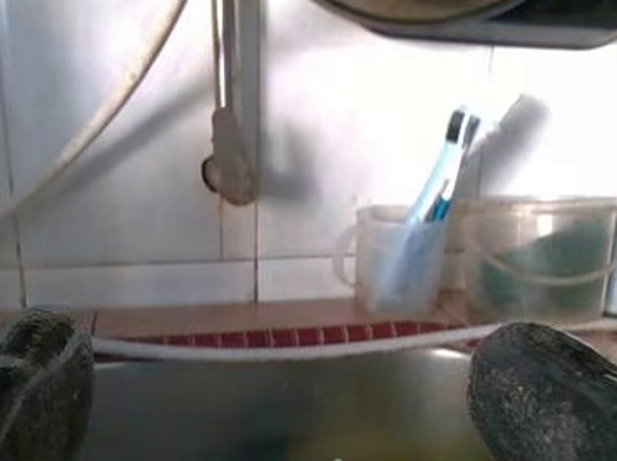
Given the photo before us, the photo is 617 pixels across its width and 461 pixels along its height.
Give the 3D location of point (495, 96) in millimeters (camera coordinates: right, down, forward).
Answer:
(151, -109, 581)

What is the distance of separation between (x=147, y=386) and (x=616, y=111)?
0.410m

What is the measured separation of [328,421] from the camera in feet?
1.665

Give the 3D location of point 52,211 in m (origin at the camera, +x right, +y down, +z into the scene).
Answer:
(-0.198, -0.015, 0.509)

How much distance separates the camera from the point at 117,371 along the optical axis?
458 millimetres

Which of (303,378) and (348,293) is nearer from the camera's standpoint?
(303,378)

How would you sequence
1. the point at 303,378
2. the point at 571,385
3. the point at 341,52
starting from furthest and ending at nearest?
the point at 341,52
the point at 303,378
the point at 571,385

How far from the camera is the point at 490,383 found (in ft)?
0.330

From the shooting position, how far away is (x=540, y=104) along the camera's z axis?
1.948 feet

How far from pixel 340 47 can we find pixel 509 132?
6.44 inches

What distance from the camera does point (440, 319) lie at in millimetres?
539

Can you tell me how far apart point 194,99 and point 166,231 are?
10.5 cm

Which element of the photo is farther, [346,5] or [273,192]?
[273,192]

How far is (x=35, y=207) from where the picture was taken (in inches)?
19.88

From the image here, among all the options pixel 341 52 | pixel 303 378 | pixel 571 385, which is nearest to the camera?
pixel 571 385

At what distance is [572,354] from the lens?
0.090m

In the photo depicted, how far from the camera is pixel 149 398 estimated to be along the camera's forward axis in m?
0.468

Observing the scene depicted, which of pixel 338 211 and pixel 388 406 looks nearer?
pixel 388 406

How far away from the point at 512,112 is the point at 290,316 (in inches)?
9.90

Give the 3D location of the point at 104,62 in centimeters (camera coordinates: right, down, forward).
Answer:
(-15.1, -12.4, 49.7)

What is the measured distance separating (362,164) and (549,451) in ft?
1.604

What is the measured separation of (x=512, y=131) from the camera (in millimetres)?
593

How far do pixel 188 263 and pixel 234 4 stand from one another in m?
0.200
